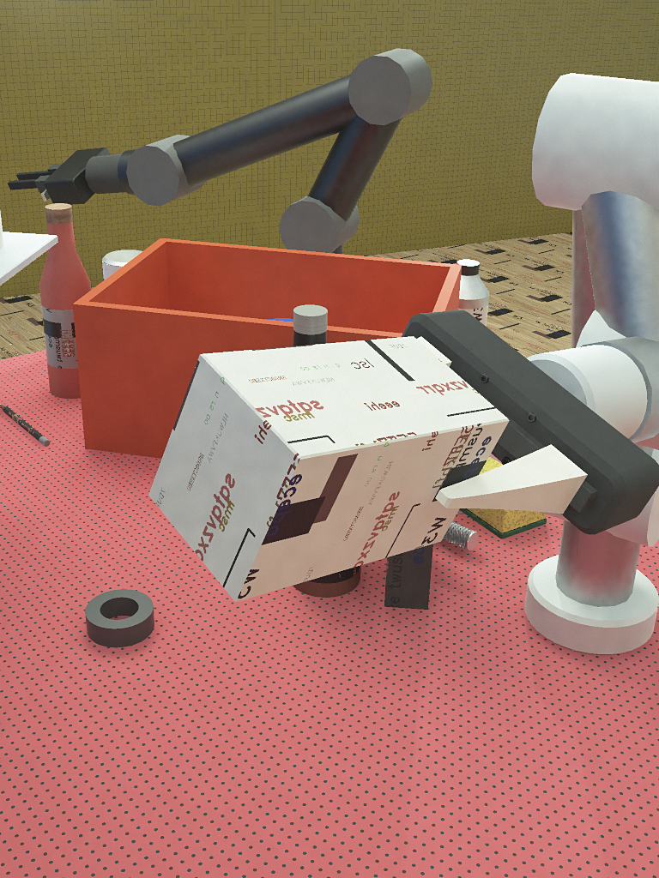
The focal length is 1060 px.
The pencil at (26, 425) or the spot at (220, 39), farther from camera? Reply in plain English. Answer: The farther one is the spot at (220, 39).
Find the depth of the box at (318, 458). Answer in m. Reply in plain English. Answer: Looks like 0.392 meters.
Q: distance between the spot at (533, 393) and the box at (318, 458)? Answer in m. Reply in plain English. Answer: ~0.194 meters
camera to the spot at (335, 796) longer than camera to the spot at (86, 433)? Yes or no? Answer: no
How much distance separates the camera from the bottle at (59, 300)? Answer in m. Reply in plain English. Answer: Its depth is about 1.250 meters.
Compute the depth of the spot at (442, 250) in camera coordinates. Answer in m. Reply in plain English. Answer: The camera is 4.448 meters from the spot at (442, 250).
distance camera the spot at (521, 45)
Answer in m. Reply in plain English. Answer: Somewhere near 4.258 meters.
